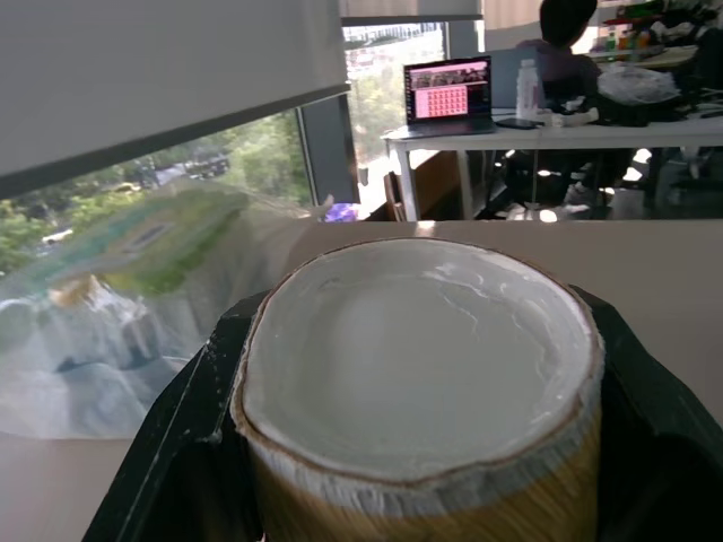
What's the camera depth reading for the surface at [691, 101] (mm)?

About 1145 mm.

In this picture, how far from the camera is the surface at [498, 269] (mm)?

About 76 mm.

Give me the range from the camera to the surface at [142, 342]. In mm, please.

About 315 mm.

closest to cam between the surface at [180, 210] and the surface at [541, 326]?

The surface at [541, 326].

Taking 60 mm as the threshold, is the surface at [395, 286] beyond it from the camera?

Yes.

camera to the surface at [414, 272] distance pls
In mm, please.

About 80 mm.

